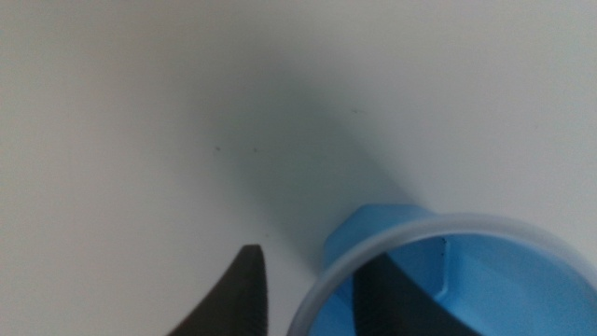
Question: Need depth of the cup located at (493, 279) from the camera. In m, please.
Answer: 0.144

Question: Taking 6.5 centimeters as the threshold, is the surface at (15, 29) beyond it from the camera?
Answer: yep

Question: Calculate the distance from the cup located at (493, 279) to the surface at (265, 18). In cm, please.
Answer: 11.8

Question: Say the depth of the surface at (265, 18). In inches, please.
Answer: 5.7

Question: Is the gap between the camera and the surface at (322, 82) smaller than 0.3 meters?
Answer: yep

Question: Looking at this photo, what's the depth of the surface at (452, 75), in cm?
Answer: 14.5

